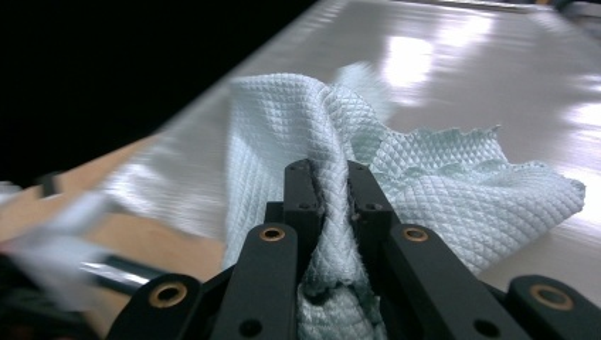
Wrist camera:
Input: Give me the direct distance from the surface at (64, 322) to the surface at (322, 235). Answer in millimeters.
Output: approx. 166 millimeters
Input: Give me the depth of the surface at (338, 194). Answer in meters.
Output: approx. 0.088 meters
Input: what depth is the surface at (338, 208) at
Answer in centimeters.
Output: approx. 8.4 centimeters
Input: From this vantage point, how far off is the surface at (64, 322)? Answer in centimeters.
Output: approx. 16.1 centimeters
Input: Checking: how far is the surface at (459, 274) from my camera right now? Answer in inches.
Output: approx. 2.2 inches
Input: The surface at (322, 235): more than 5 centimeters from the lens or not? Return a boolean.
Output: true
